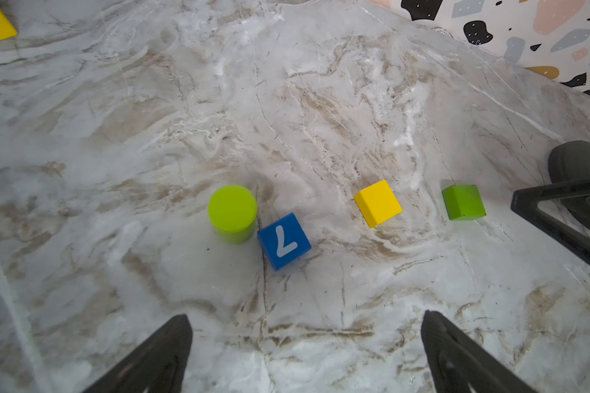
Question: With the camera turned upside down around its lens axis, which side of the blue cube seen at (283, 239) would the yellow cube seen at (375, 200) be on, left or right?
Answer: Left

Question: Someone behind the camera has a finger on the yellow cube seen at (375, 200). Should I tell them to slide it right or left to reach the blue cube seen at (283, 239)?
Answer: Left

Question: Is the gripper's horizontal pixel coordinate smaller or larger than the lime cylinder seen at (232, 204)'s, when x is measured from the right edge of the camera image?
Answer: Smaller

